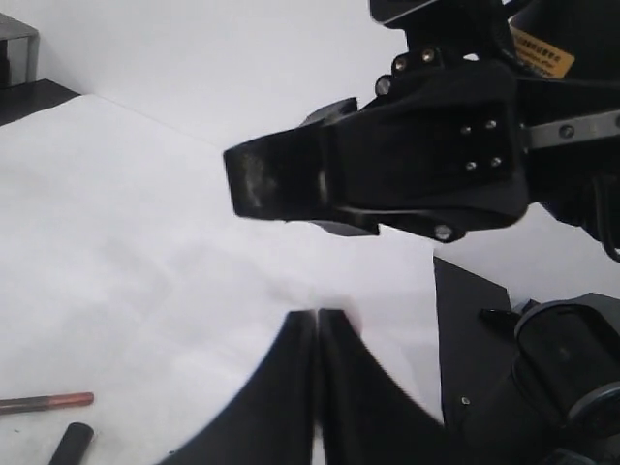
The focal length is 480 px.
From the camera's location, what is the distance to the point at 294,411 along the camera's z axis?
0.074 metres

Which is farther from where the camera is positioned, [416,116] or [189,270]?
[189,270]

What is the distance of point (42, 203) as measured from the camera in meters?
0.488

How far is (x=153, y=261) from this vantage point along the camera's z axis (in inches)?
18.90

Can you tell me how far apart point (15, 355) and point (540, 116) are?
0.377 meters

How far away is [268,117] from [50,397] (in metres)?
0.429

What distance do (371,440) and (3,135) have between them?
2.031 feet

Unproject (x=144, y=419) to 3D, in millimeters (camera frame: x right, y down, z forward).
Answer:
(-120, 151, 349)

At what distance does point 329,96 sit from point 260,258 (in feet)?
0.762

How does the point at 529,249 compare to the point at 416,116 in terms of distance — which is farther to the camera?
the point at 529,249

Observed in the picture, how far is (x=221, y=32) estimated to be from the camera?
2.001ft

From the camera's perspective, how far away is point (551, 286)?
0.678 meters

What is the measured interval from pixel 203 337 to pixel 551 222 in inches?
18.44

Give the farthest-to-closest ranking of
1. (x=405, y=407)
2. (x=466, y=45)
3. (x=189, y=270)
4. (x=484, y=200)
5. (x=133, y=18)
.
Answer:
1. (x=133, y=18)
2. (x=189, y=270)
3. (x=466, y=45)
4. (x=484, y=200)
5. (x=405, y=407)

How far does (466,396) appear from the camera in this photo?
18.57 inches

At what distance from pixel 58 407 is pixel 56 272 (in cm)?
13.2

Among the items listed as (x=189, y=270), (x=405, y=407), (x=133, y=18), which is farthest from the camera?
(x=133, y=18)

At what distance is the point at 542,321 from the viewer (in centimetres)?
36.9

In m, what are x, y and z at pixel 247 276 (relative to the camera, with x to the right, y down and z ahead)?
(-0.067, 0.069, 0.509)

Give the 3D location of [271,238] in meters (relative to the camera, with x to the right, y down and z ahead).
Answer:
(-0.047, 0.033, 0.578)

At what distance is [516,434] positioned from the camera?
1.206ft

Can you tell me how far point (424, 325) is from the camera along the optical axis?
54.9 cm
